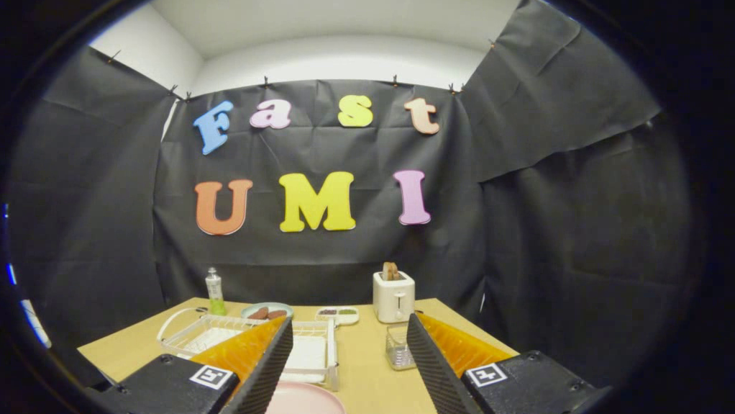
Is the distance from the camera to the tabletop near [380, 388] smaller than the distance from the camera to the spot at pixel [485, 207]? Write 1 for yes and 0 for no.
1

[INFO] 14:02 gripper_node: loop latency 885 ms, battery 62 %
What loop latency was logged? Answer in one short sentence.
The logged loop latency was 885 ms.

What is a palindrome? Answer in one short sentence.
A palindrome is a word or phrase that reads the same forwards and backwards.

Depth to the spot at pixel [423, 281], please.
1.113 m

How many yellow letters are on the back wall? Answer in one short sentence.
There are two yellow letters on the back wall.

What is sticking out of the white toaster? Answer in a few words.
Slices of bread

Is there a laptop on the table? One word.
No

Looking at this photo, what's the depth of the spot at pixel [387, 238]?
1.111 m

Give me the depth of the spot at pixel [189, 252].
0.894 m

